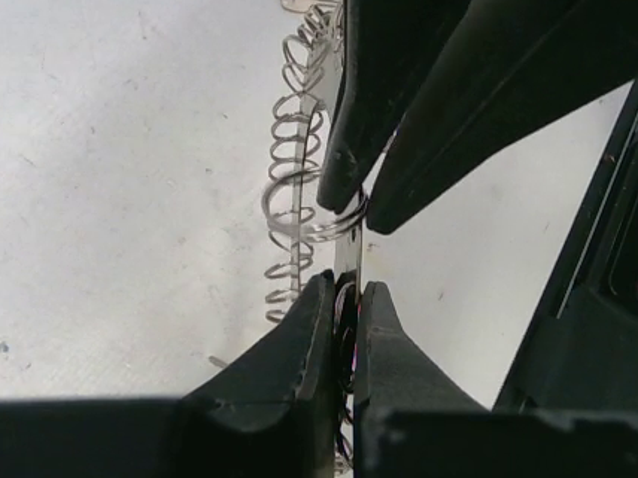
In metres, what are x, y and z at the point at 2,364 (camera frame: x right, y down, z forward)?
(-0.141, 0.056, 0.274)

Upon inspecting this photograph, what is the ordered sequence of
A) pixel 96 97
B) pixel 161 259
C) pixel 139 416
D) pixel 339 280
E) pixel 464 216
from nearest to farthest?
pixel 139 416 → pixel 339 280 → pixel 161 259 → pixel 96 97 → pixel 464 216

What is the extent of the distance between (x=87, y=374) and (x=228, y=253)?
8.9 cm

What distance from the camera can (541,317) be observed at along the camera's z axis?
1.167 ft

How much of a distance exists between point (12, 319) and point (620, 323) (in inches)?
13.63

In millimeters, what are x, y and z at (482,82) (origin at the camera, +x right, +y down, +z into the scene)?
(22, -21, 78)

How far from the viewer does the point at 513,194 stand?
382 millimetres

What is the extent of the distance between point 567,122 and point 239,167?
0.248 metres

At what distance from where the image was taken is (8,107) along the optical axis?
32.0cm

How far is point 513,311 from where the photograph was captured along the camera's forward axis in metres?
0.349

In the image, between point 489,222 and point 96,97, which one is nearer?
point 96,97

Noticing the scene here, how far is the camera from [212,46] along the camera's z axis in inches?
14.43

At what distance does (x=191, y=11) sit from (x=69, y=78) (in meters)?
0.088

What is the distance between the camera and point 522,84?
0.246 ft

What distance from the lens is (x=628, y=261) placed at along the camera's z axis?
377 mm

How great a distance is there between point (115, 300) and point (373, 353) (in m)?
0.229

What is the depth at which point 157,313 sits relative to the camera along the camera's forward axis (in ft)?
0.980

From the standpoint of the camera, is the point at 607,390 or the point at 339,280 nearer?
the point at 339,280

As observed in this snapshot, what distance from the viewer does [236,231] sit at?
32.5cm

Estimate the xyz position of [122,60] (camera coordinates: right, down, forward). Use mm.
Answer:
(-113, -104, 347)

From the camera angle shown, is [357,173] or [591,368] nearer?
[357,173]

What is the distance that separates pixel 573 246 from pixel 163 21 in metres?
0.300

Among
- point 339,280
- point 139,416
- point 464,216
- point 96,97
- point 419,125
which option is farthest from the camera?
point 464,216
